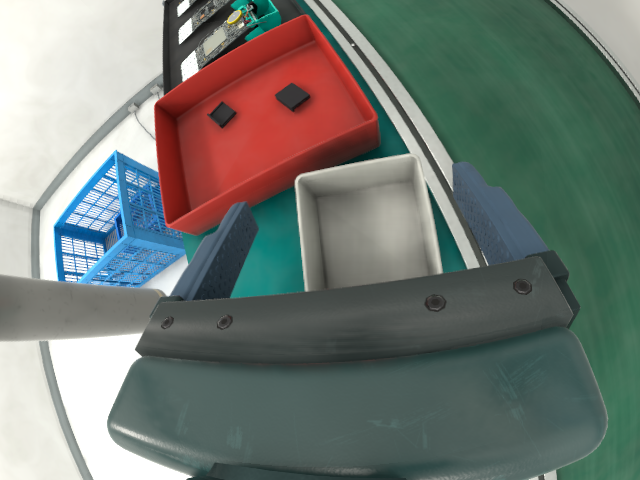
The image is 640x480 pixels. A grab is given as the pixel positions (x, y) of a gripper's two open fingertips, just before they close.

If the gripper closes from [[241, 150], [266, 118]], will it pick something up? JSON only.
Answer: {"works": false, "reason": "misses"}

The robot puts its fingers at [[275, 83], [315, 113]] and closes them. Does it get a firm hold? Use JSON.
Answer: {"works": true}

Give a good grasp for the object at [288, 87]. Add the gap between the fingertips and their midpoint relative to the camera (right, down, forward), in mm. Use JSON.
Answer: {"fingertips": [[276, 113], [309, 83]], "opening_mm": 46, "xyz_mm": [-28, -146, 272]}

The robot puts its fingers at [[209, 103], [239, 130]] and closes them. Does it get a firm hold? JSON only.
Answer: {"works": false, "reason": "blocked"}

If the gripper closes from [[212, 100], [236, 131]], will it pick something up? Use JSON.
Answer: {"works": false, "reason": "blocked"}

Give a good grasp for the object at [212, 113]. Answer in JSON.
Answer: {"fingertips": [[215, 104], [230, 128]]}

